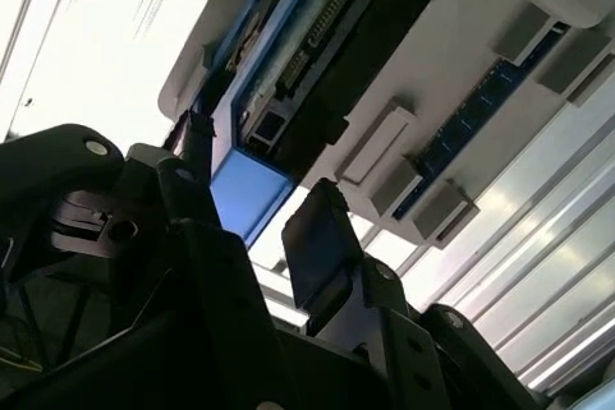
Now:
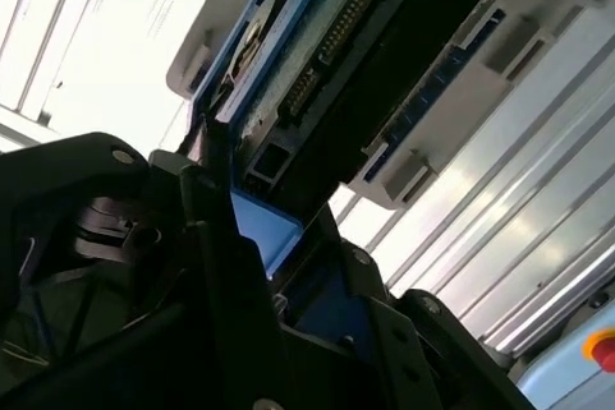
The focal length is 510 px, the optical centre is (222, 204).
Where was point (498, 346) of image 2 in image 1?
[531, 383]
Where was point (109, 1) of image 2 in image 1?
[85, 4]
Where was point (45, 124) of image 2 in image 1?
hidden
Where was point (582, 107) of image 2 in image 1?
out of view
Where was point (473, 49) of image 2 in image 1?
[529, 66]
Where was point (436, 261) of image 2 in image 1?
[466, 296]
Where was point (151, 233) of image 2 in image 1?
moved
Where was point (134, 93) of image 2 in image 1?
[118, 113]
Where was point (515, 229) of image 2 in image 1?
[558, 262]
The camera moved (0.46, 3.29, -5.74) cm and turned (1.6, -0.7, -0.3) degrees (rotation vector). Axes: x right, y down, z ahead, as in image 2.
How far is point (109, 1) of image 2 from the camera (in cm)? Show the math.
Same point in image 1: (85, 4)
Lens distortion: small
With the camera's turn undone = (85, 4) rotated by (-1.6, 0.7, 0.3) degrees = (94, 20)
Shift in y = 20 − 1 = 19 px
Pixels from centre = 20 − 204 = -184 px
Depth = (focal length × move down − pixels from centre × move ahead) / shift = (510 × 3.29 − (-184) × (-5.74)) / 19 = (1677.9 − 1056.16) / 19 = 621.74 / 19 = 32.7 cm
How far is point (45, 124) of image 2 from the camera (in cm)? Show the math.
Same point in image 1: hidden, so can't triangulate
Estimated depth ≈ 37.9 cm
